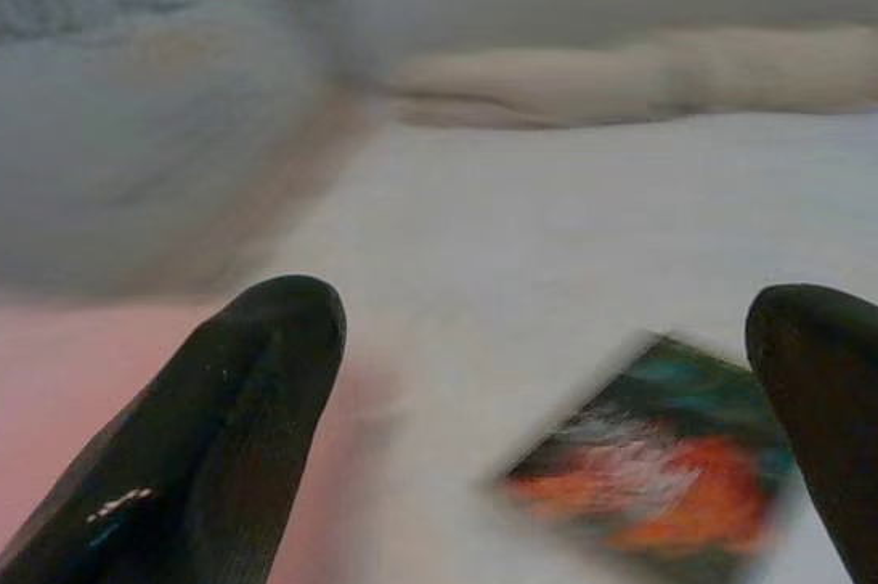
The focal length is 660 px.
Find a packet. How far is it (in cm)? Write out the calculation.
Position in the image: (662, 469)
Edges: (578, 406), (774, 513)
Apparent size = sqrt((774 - 578)^2 + (513 - 406)^2) = 223 px
Real size: about 13.5 cm
Depth = focal length * real size / apparent size = 660 * 13.5 / 223 = 40.0 cm
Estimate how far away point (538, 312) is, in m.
0.58
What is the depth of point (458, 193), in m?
0.83
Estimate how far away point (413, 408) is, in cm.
46.8
